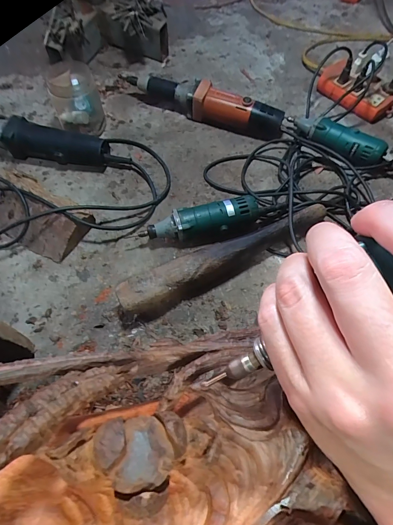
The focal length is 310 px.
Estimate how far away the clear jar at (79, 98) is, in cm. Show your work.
Opposite edges: (71, 60), (93, 135)
Physical size ~ 16.6 cm
Apparent size = sqrt((93 - 71)**2 + (135 - 60)**2) = 78 px
Distance = focal length * physical size / apparent size = 310 * 16.6 / 78 = 66.0 cm
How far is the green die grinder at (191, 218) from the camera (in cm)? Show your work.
Opposite edges: (138, 234), (259, 209)
Physical size ~ 21.8 cm
Apparent size = sqrt((259 - 138)**2 + (234 - 209)**2) = 124 px
Distance = focal length * physical size / apparent size = 310 * 21.8 / 124 = 54.5 cm
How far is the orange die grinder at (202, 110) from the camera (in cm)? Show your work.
Opposite edges: (122, 74), (279, 137)
Physical size ~ 38.1 cm
Apparent size = sqrt((279 - 122)**2 + (137 - 74)**2) = 169 px
Distance = focal length * physical size / apparent size = 310 * 38.1 / 169 = 69.9 cm
